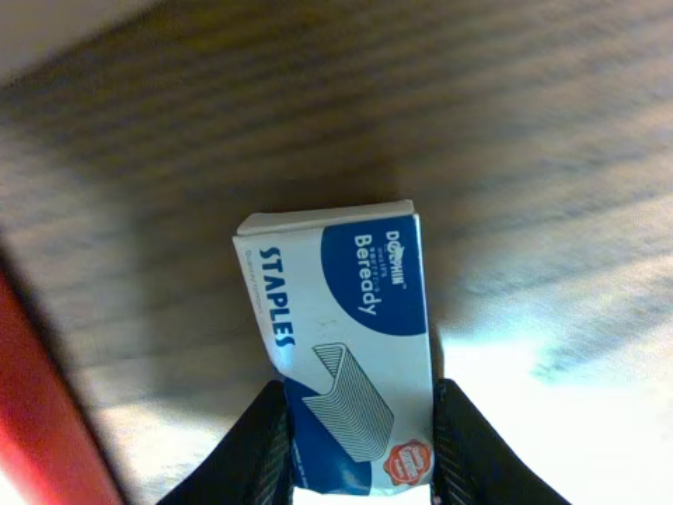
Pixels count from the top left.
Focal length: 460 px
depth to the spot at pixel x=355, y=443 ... 0.08 m
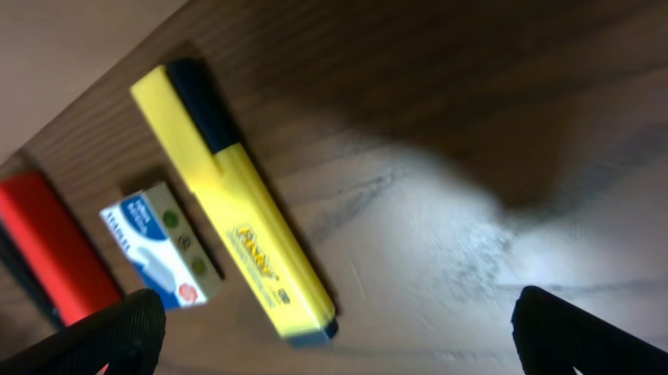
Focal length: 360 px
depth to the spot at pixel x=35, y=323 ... 0.23 m
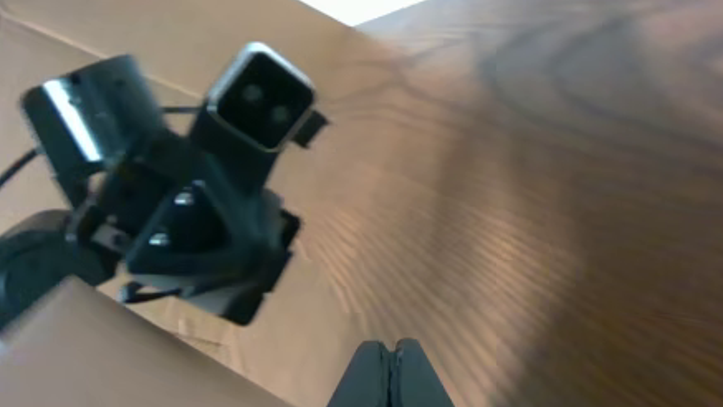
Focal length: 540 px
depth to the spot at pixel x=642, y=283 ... 0.24 m
